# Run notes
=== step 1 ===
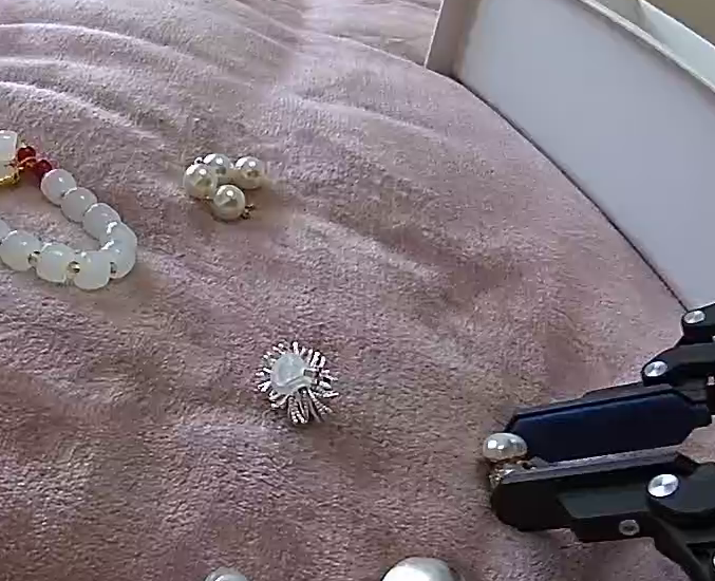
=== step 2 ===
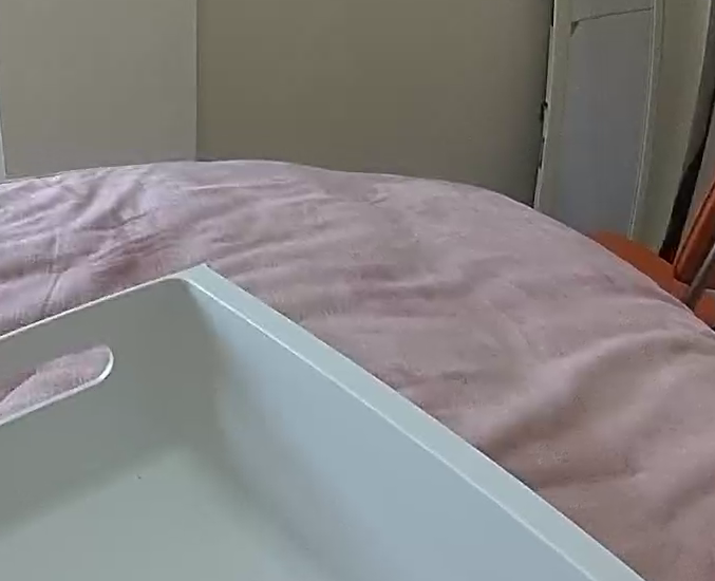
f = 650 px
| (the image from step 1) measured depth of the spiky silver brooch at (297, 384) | 157 mm. |
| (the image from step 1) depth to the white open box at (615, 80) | 304 mm. |
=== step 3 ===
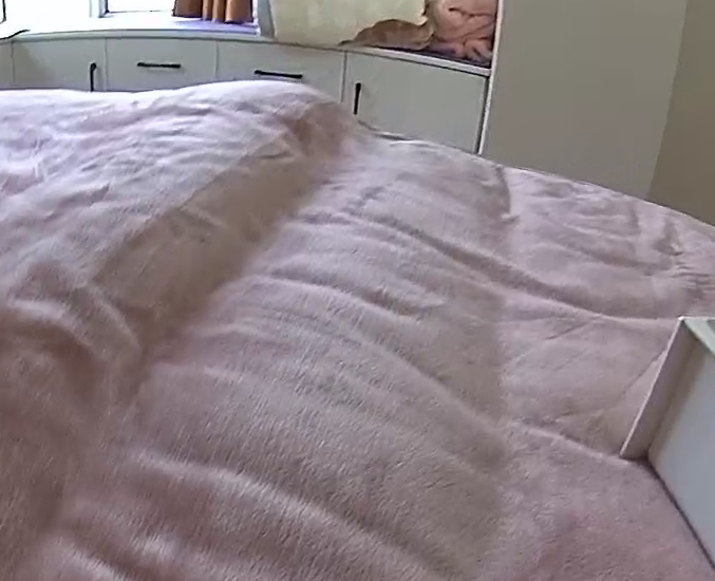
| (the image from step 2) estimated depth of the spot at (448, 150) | 1510 mm. |
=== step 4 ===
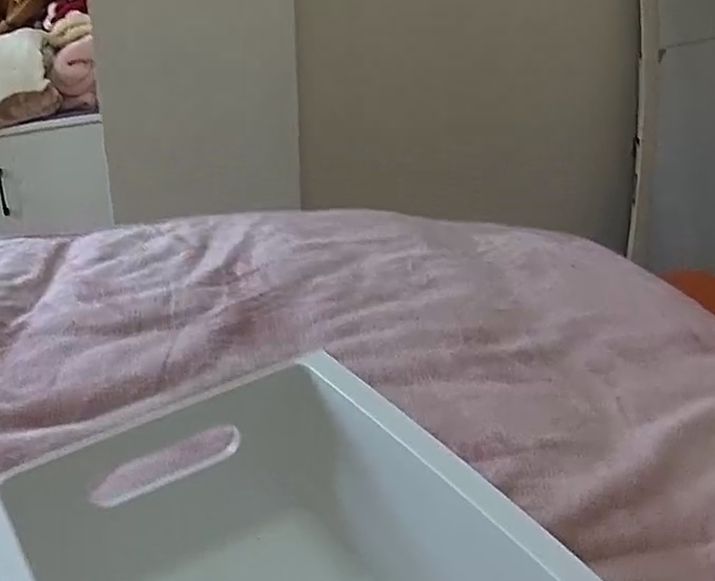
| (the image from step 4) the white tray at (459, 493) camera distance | 240 mm. |
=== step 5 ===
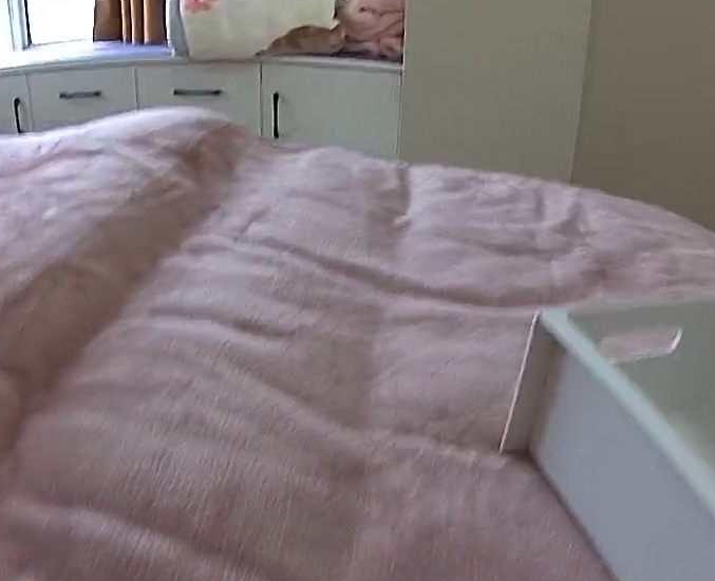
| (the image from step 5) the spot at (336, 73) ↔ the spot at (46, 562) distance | 1557 mm. |
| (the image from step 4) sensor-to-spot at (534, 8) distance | 1328 mm. |
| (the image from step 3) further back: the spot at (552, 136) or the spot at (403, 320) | The spot at (552, 136). |
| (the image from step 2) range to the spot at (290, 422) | 253 mm. |
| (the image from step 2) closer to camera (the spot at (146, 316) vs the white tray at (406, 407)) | The white tray at (406, 407). |
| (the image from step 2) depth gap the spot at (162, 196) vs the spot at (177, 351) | 350 mm. |
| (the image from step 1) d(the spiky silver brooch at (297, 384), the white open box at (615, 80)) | 250 mm. |
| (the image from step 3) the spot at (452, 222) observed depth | 592 mm. |
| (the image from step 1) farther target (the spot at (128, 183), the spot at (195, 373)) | The spot at (128, 183). |
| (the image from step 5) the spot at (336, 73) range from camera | 1637 mm. |
